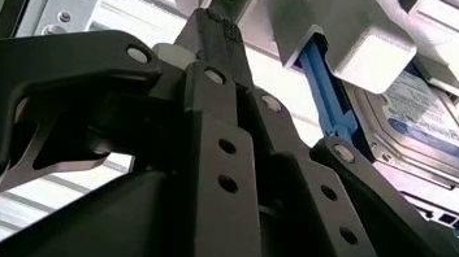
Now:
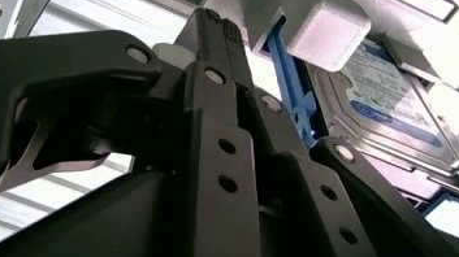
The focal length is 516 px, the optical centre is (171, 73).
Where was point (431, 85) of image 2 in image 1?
[458, 99]
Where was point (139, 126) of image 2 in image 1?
moved
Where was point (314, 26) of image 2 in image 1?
[363, 51]
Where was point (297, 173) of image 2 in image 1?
on the gripper
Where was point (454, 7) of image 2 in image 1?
out of view
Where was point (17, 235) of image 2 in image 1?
on the gripper
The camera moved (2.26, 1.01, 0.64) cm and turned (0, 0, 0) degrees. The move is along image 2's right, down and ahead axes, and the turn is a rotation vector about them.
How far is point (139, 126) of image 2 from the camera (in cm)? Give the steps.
Same point in image 1: it moved, so can't triangulate
Depth by eye ≈ 11.1 cm
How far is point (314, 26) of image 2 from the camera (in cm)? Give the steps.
Same point in image 1: (363, 51)
Lens distortion: small
Without the rotation = (363, 51) rotated by (0, 0, 0) degrees = (363, 51)
Disparity in x = 363 − 314 = 49 px
Pixels from centre = 363 − 171 = 192 px
Depth = (focal length × move right − pixels from centre × move ahead) ÷ disparity = (516 × 2.26 − 192 × 0.64) ÷ 49 = (1166.16 − 122.88) ÷ 49 = 1043.28 ÷ 49 = 21.3 cm
